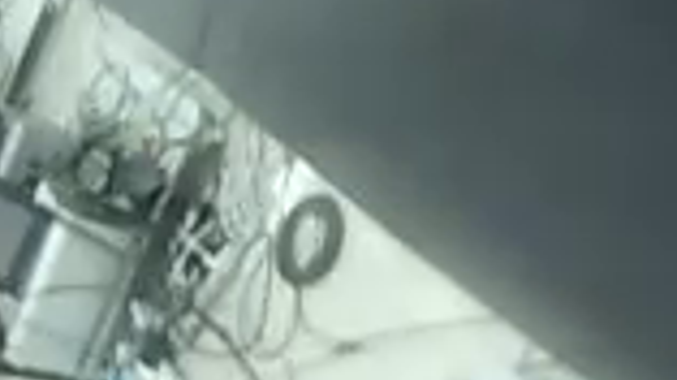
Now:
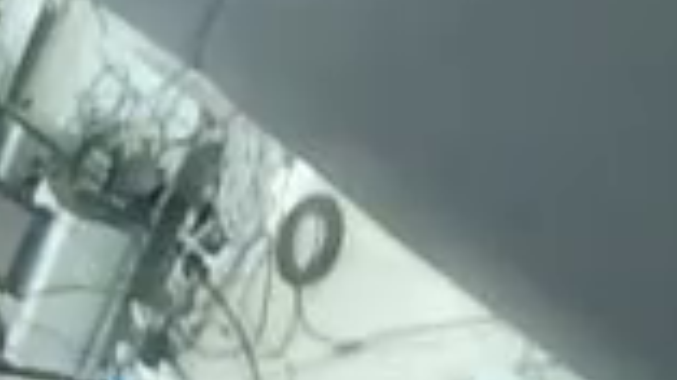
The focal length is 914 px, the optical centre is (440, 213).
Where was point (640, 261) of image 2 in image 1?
[641, 262]
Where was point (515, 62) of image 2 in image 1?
[517, 63]
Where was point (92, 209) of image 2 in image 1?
[92, 209]
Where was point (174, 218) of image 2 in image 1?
[175, 217]
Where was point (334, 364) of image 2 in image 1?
[334, 364]
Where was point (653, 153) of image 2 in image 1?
[654, 154]
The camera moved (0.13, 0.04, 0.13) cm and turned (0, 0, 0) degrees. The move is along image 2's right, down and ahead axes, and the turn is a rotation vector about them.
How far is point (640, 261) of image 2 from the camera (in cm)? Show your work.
Match in image 1: (641, 262)
Lens distortion: small
Corrected for the turn = (641, 262) rotated by (0, 0, 0) degrees = (641, 262)
Parallax in x = 641 - 640 = 1 px, too small to triangulate
Estimated depth ≈ 46.9 cm
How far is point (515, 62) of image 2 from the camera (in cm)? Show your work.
Match in image 1: (517, 63)
Lens distortion: small
Corrected for the turn = (517, 63) rotated by (0, 0, 0) degrees = (517, 63)
Parallax in x = 517 - 515 = 2 px, too small to triangulate
Estimated depth ≈ 56.4 cm
